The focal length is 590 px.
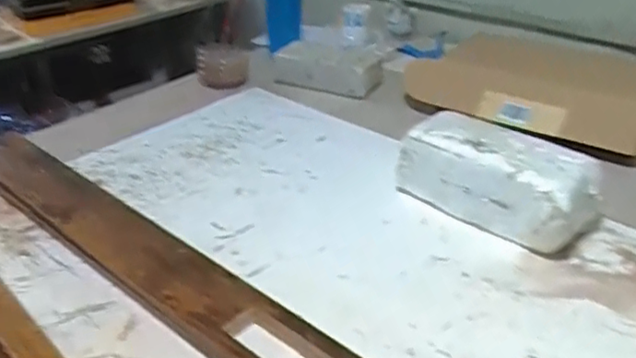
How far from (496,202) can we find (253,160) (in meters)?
0.37

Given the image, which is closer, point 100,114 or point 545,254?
point 545,254

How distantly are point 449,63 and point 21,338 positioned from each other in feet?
2.94

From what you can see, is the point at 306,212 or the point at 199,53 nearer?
the point at 306,212

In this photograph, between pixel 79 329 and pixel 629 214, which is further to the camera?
pixel 629 214

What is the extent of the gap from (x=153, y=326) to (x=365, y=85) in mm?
675

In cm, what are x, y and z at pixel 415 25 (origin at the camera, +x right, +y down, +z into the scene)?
(23.3, -36.8, 141.8)

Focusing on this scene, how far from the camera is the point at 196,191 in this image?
2.817 ft

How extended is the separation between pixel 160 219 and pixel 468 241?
0.42 meters

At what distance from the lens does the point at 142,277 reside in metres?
0.65

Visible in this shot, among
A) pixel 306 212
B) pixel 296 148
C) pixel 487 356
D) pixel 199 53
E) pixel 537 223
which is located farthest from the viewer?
pixel 199 53

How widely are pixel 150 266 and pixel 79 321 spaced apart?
9.2 centimetres

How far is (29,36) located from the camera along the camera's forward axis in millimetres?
1793

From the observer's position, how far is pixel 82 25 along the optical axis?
66.95 inches

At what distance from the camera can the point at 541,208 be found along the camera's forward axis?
0.69 meters

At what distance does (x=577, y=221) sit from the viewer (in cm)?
73.0

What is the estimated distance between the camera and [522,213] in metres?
0.72

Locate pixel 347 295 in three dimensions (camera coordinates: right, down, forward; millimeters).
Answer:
(34, 133, 673)

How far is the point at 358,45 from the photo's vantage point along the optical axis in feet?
4.30

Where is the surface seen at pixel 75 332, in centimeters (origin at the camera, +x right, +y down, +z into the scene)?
(-25.3, 16.0, 61.6)

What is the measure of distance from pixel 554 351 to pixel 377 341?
0.601ft

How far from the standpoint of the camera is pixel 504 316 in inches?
25.41

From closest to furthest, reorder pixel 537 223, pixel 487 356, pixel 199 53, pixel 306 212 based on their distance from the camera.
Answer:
pixel 487 356 → pixel 537 223 → pixel 306 212 → pixel 199 53
